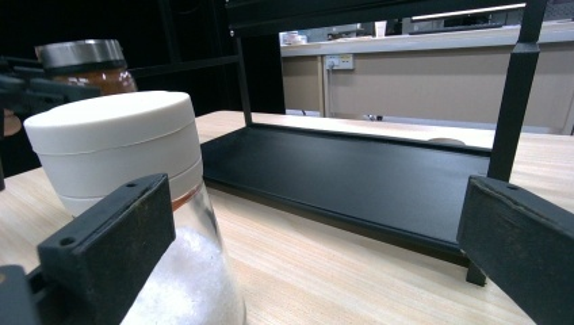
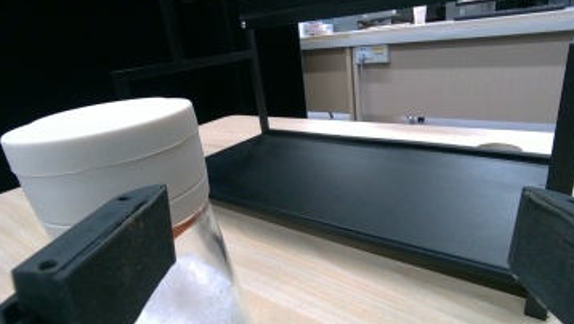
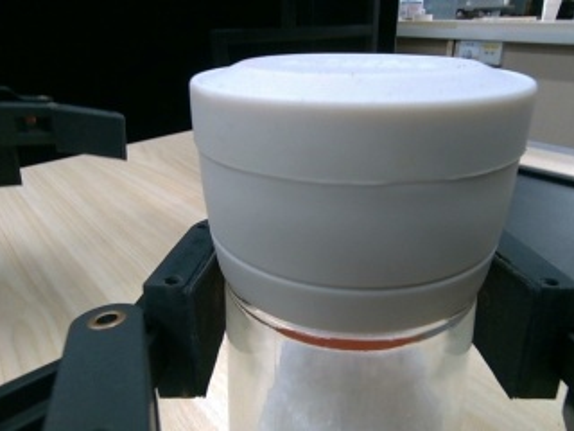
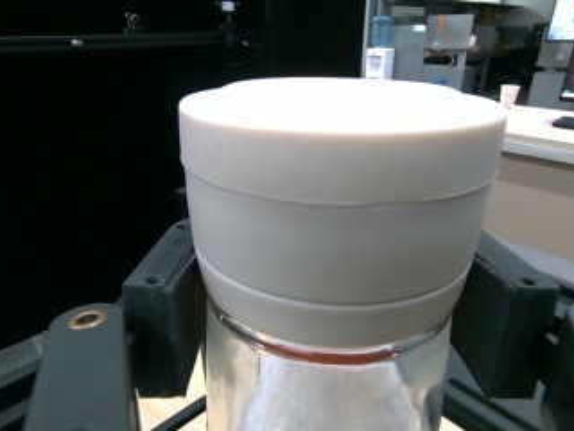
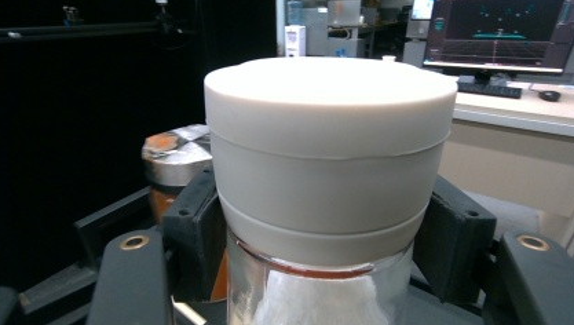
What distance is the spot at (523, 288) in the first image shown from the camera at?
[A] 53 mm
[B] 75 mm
A
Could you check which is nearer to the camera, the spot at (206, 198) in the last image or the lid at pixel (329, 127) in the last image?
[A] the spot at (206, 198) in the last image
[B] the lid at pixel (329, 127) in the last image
B
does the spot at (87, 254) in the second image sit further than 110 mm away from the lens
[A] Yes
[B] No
B
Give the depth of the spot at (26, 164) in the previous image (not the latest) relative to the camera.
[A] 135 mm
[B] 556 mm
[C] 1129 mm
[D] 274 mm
C
